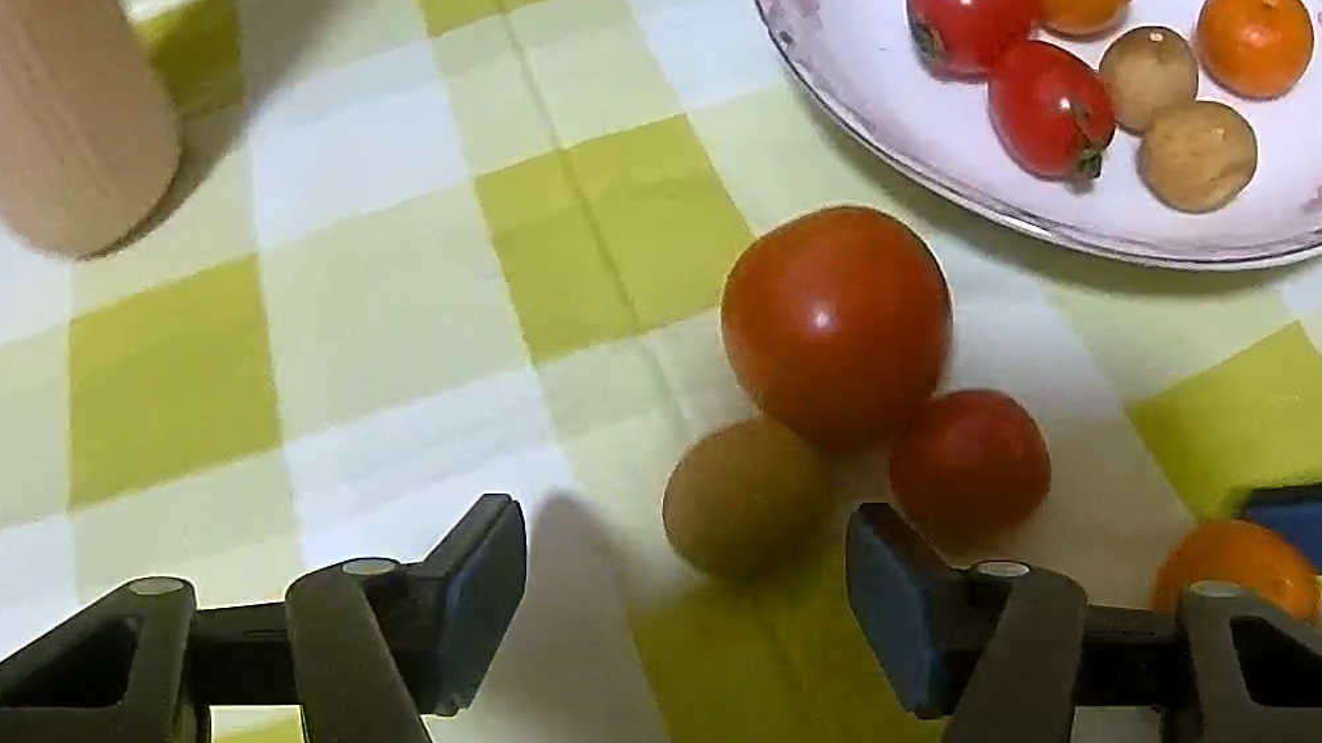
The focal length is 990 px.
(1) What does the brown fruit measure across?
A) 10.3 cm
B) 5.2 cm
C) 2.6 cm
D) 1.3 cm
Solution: C
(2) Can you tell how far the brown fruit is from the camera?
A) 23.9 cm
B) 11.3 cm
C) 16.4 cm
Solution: C
